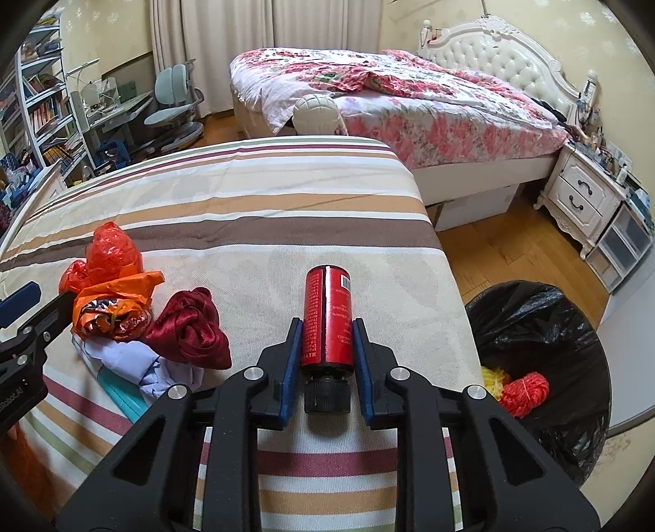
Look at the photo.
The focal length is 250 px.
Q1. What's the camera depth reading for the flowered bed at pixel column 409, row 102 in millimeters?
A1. 518 millimetres

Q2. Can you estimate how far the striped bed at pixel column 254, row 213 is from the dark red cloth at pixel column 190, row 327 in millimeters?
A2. 117 millimetres

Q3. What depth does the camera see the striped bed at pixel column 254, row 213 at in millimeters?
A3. 186 millimetres

